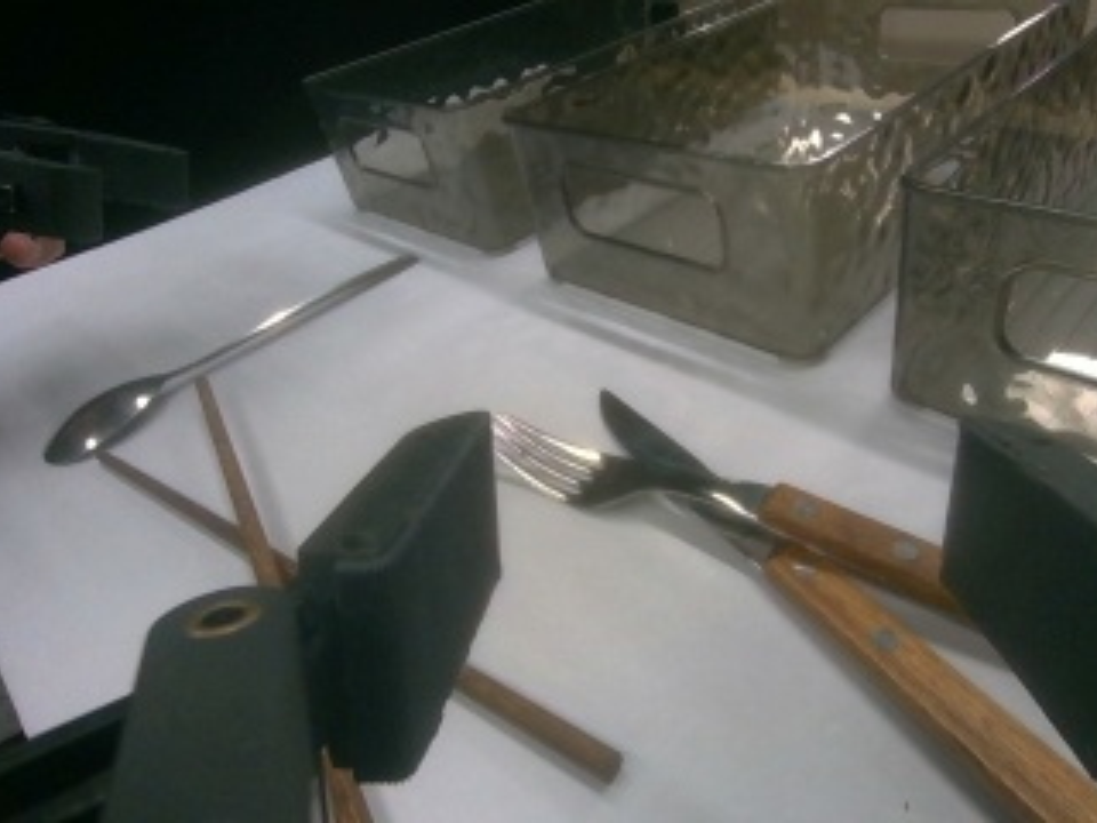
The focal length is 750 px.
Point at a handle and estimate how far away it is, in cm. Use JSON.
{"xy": [1037, 780], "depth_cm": 14.4}
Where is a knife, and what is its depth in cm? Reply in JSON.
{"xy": [869, 546], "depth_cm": 18.7}
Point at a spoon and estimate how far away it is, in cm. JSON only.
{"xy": [111, 416], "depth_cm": 30.7}
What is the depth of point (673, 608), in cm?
20.2
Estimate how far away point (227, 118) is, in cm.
59.6
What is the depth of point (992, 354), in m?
0.217
